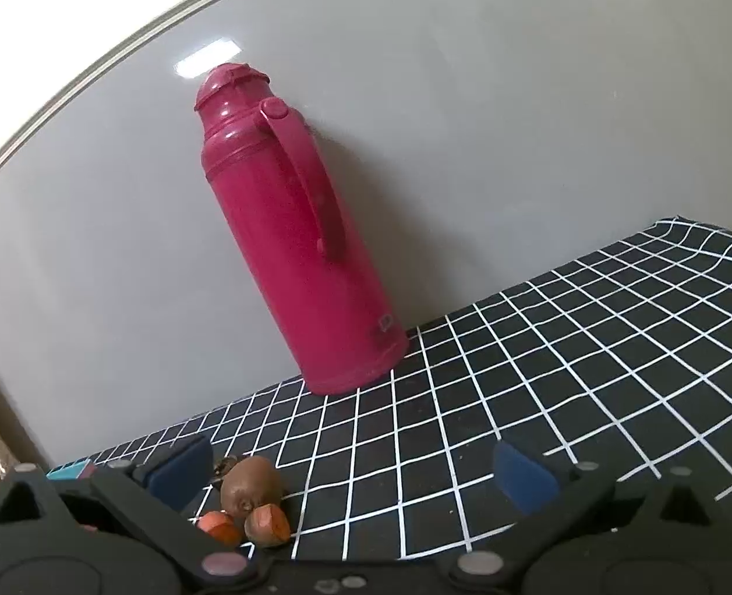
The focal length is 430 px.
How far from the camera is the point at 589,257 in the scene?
1.729 feet

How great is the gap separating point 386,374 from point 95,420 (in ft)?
1.79

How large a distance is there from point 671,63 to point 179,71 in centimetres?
72.5

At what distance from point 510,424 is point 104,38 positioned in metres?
0.74

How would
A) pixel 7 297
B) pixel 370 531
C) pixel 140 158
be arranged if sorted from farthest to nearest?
pixel 7 297 > pixel 140 158 > pixel 370 531

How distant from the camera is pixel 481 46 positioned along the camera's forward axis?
48.8 centimetres

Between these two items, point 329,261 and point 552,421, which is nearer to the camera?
point 552,421

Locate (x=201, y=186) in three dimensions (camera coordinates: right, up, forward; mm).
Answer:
(-220, 154, 541)

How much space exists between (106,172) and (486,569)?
2.188 ft

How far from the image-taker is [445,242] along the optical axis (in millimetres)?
551

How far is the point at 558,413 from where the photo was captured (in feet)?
0.93

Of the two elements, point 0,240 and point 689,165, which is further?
point 0,240

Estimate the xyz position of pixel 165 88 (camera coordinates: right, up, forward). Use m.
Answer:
(-0.276, 0.299, 0.509)

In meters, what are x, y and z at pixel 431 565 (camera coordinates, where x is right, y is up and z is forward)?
(0.010, -0.039, 0.054)

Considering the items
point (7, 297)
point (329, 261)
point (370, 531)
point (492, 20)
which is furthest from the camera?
point (7, 297)

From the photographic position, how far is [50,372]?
620mm

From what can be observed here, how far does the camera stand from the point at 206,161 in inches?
16.89

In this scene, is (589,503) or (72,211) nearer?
(589,503)

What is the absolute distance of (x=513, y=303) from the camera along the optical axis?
1.626ft

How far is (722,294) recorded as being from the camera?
298 millimetres

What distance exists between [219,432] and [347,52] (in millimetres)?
510

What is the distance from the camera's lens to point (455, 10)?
1.563 feet

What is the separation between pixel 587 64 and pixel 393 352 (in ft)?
1.58
